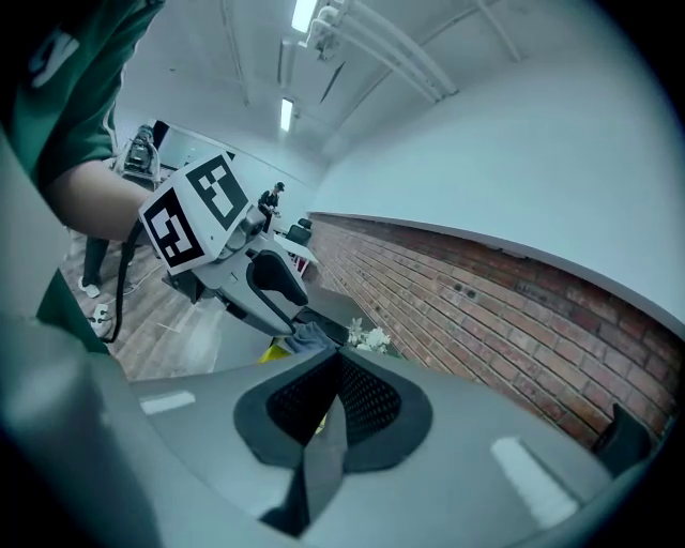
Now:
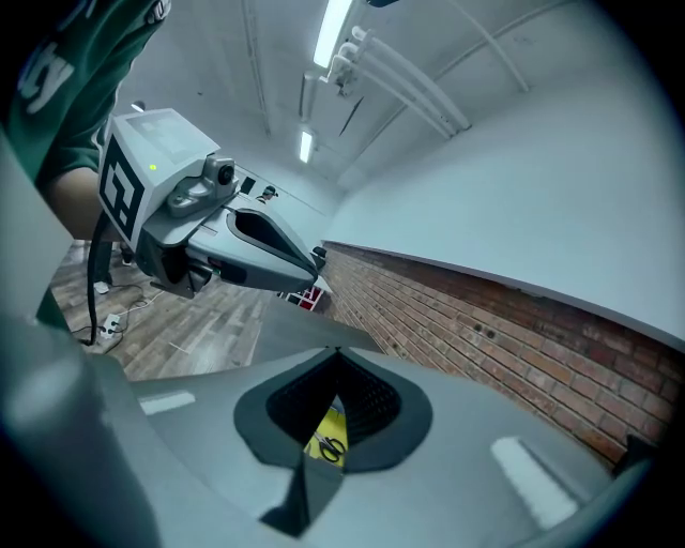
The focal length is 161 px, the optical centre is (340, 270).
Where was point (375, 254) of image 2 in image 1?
[358, 221]
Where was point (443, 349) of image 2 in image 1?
[424, 309]
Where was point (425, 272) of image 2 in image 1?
[407, 235]
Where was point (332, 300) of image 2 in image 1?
[318, 270]
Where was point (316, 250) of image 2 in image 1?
[301, 222]
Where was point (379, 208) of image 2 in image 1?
[363, 174]
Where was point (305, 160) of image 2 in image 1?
[286, 128]
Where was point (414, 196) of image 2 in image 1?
[397, 160]
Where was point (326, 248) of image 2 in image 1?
[312, 220]
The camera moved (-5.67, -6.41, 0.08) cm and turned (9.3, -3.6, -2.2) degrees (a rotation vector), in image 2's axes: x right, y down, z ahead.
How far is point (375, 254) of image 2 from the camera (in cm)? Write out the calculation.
Match in image 1: (358, 221)
Lens distortion: small
Corrected for the turn = (358, 221) rotated by (-9.3, 3.6, 2.2) degrees = (369, 249)
Shift in x = 369 - 375 = -6 px, too small to triangulate
Depth ~ 178.7 cm
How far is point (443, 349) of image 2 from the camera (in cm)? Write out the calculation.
Match in image 1: (424, 309)
Lens distortion: too large to triangulate
Depth ~ 70.4 cm
